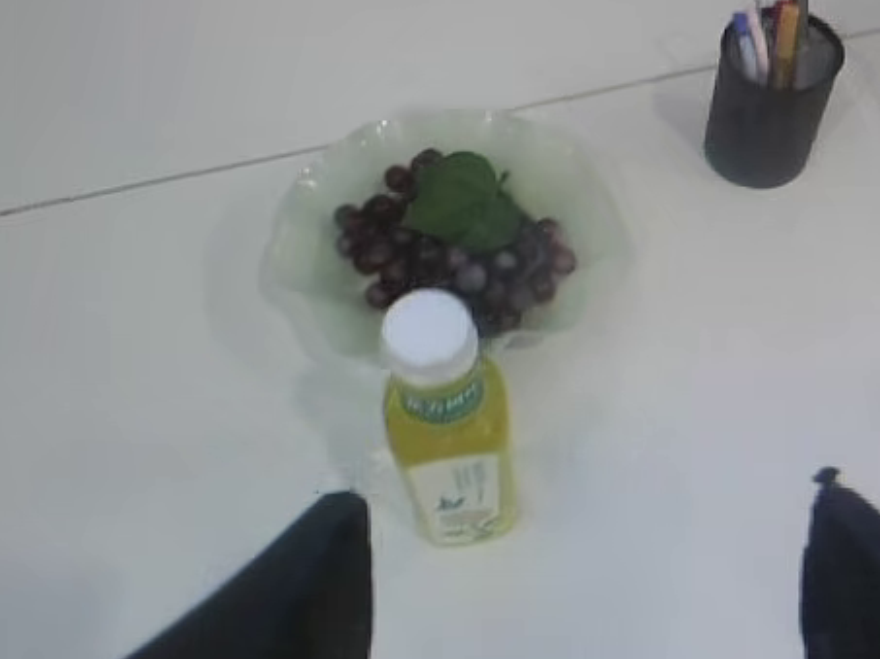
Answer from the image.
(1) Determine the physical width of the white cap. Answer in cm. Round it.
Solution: I'd estimate 4 cm.
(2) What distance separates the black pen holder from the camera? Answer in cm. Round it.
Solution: The camera is 67 cm from the black pen holder.
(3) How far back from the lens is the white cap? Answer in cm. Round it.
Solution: Looks like 40 cm.
